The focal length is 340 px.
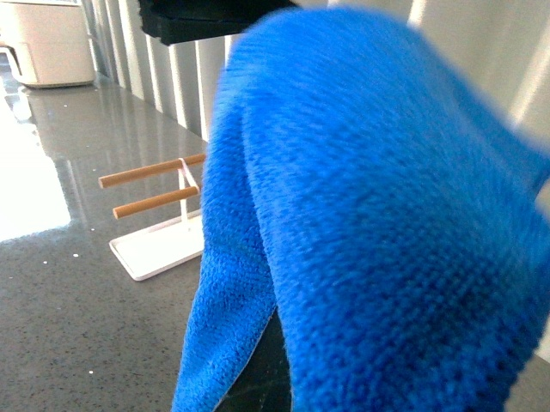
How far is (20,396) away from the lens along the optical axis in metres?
0.342

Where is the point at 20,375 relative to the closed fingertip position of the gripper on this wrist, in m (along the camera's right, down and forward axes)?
(-0.279, 0.154, 0.260)

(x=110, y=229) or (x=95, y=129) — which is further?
(x=95, y=129)

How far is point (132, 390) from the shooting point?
35.2cm

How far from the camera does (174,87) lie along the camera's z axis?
1.104m

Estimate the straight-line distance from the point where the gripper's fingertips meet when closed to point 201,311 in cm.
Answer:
3.2

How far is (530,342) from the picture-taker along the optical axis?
0.061 m

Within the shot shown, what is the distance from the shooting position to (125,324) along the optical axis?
1.391 feet

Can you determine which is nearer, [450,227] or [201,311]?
[450,227]

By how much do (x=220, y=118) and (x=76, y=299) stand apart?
1.550ft

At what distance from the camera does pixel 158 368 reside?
0.375 m

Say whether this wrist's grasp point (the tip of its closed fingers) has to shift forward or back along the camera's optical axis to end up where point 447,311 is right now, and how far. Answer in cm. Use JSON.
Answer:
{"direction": "back", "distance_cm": 4.1}

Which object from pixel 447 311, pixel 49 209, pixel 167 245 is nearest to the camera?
pixel 447 311

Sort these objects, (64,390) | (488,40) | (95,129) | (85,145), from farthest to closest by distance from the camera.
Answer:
(95,129)
(85,145)
(488,40)
(64,390)

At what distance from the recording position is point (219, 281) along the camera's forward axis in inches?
4.02

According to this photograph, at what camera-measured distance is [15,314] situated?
42.8 cm

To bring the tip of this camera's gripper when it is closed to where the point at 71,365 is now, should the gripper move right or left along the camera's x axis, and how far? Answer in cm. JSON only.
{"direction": "left", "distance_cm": 23.2}

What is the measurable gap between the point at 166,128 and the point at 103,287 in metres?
0.736

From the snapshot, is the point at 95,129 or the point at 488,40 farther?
the point at 95,129

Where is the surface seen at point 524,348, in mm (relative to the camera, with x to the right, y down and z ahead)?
(44, 25, 60)

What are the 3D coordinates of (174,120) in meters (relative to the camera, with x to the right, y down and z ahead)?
(-0.346, -0.310, 1.178)

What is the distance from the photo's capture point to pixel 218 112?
8.2cm

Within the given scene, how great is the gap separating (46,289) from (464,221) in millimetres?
543

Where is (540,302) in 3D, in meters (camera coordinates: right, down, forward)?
(0.050, 0.017, 0.064)

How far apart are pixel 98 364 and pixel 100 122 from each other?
37.96 inches

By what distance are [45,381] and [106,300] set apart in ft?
0.382
